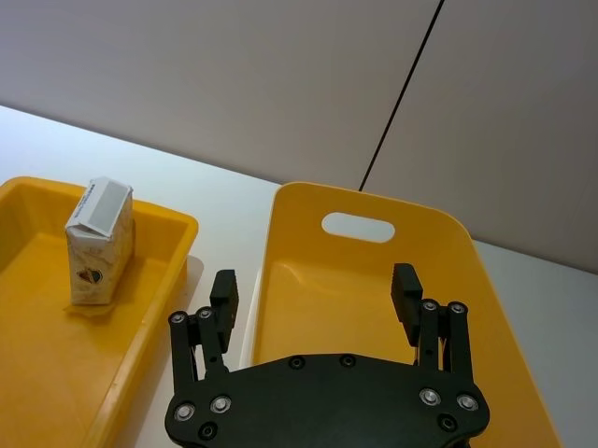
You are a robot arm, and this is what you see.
Q1. Of the two, the white-beige carton seen at (98,246) and the surface at (126,117), which is closest to the camera?
A1. The white-beige carton seen at (98,246).

Q2. Of the two, the surface at (288,43) and the surface at (84,423), which is closest to the camera?
A2. The surface at (84,423).

Q3. Of the two, the surface at (498,140) and the surface at (436,221), which is closest to the camera?
A3. The surface at (436,221).

